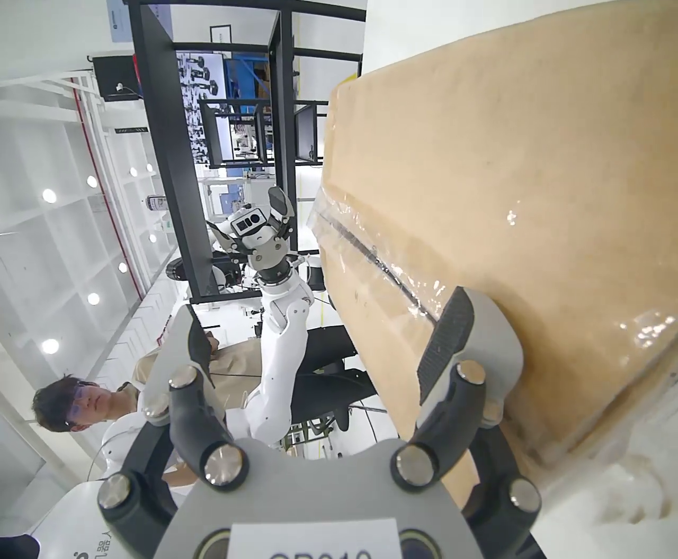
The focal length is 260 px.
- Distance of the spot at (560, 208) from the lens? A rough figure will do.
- approximately 7cm
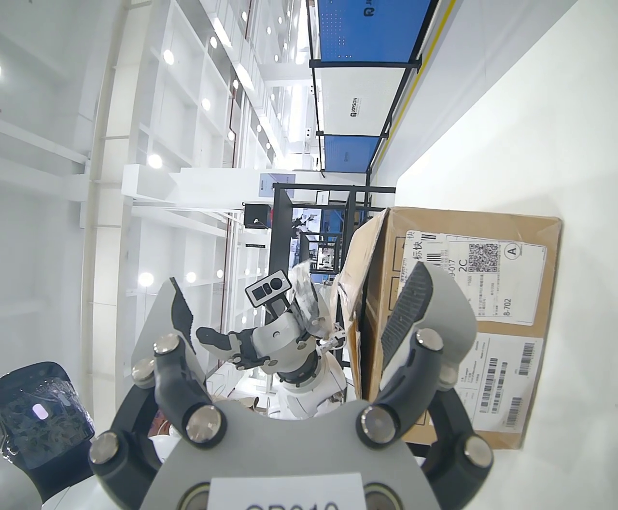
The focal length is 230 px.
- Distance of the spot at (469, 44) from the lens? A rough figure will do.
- approximately 144cm
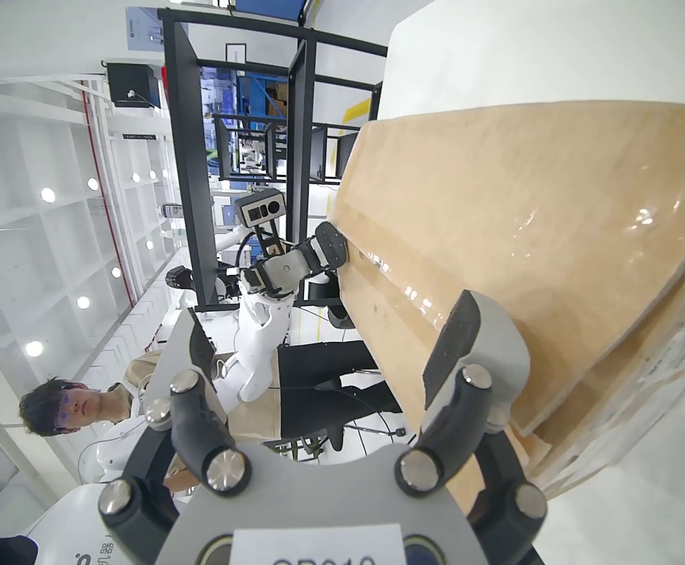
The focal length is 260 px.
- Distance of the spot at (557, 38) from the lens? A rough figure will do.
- approximately 24cm
